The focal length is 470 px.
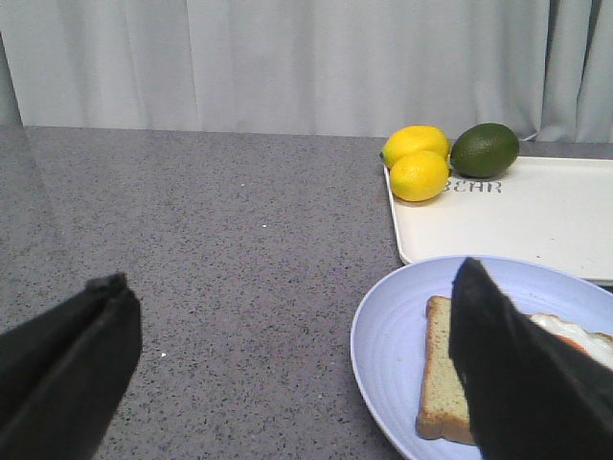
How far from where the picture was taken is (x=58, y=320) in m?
0.07

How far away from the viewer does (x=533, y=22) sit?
2.085ft

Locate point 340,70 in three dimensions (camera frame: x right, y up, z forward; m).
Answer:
(0.049, 0.206, 0.700)

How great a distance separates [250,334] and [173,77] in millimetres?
478

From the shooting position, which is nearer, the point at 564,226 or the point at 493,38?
the point at 564,226

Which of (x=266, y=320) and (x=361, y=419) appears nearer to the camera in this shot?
(x=361, y=419)

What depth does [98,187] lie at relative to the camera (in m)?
0.58

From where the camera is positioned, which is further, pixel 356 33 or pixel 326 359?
pixel 356 33

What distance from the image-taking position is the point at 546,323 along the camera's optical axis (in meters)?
0.33

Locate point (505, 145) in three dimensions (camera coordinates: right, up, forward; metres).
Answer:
(0.241, 0.077, 0.575)

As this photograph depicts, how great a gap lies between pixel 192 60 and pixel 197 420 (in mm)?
536

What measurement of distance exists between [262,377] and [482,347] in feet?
0.87

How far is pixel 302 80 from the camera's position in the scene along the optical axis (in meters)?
0.71

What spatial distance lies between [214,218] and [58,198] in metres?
0.19

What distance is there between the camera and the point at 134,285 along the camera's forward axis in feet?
1.38

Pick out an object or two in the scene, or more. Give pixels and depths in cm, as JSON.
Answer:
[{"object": "sandwich", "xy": [445, 383], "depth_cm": 29.9}]

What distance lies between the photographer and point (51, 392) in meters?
0.07

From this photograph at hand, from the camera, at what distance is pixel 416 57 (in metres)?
0.68
